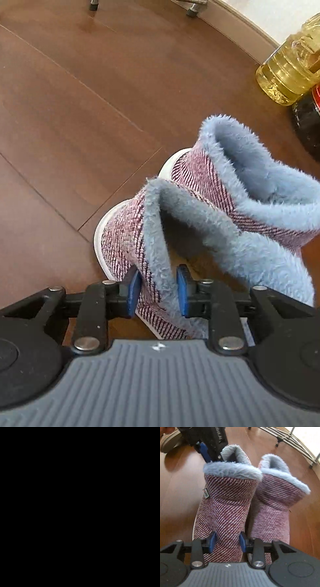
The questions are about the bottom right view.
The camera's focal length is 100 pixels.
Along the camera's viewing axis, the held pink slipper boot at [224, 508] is 13 centimeters out.
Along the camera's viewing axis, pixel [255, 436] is 53 centimeters out.
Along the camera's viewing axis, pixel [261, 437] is 54 centimeters out.
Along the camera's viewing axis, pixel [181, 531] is 19 centimeters out.
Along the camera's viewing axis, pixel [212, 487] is 13 centimeters out.
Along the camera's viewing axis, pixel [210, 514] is 13 centimeters out.
